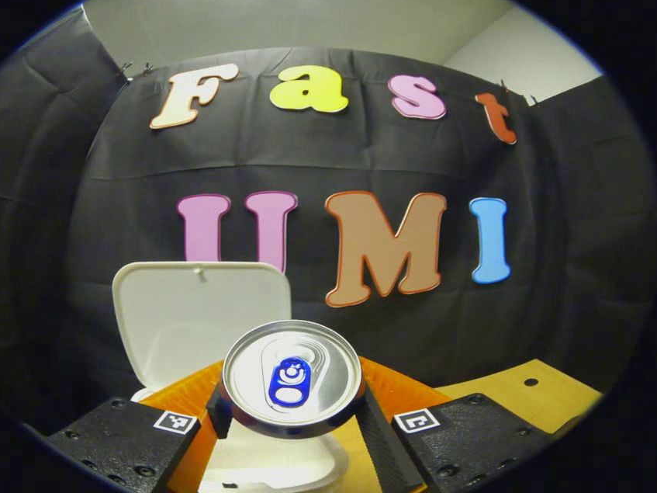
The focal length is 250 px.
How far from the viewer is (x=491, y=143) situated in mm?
599

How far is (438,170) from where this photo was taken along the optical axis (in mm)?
603

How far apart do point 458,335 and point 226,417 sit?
28.69 inches

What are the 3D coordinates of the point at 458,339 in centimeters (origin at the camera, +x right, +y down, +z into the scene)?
(40.6, 31.8, 62.3)

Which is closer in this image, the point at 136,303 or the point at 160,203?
the point at 136,303

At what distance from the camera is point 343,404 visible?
92 millimetres

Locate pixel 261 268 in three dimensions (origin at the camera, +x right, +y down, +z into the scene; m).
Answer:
(-0.067, 0.025, 0.236)

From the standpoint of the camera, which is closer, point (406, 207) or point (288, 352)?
point (288, 352)

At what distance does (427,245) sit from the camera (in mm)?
608

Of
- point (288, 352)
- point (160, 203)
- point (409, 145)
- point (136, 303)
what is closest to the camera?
point (288, 352)

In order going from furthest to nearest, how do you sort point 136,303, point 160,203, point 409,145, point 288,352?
1. point 409,145
2. point 160,203
3. point 136,303
4. point 288,352

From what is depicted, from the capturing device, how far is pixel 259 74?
0.587 m

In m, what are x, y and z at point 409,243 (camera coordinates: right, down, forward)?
(0.205, -0.008, 0.599)

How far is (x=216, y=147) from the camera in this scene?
0.559 metres

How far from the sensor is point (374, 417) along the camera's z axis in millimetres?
76

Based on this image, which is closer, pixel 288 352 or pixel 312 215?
pixel 288 352

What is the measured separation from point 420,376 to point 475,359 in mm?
206

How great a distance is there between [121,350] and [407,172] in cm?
102.9

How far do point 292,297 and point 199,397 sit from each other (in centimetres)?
50.5

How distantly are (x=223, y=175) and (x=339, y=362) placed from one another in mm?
590

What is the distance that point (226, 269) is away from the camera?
0.727ft

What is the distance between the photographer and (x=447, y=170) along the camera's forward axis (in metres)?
0.604

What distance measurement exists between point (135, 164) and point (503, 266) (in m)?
1.169
